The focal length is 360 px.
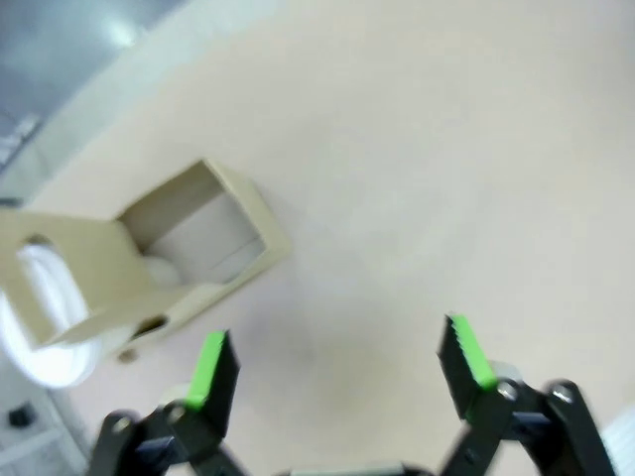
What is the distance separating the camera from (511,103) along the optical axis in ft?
1.020

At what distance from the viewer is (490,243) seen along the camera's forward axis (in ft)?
1.020

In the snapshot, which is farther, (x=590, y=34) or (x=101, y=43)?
(x=101, y=43)

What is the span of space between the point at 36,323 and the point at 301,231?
0.782ft

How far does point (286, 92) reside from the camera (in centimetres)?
34.2

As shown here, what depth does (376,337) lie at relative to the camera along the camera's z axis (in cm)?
32.2

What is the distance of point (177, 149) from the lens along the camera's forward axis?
14.01 inches

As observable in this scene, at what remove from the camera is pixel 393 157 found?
1.068ft

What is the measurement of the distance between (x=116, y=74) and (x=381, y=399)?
6.001 ft

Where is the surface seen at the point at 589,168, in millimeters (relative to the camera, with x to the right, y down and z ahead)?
(287, -79, 297)

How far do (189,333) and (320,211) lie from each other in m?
0.183

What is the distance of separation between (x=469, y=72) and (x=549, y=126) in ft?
0.328

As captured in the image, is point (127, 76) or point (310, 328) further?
point (127, 76)

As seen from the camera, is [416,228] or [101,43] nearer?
[416,228]

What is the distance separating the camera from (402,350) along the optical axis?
31.9 cm

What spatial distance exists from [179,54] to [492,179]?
1574 mm

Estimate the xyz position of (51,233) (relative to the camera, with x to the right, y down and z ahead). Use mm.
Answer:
(-154, -6, 168)

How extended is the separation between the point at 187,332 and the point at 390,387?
0.689 ft

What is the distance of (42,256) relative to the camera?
0.161 metres

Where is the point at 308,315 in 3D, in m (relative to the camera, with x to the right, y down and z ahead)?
(-0.009, 0.068, 0.331)

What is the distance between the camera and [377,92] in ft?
1.081
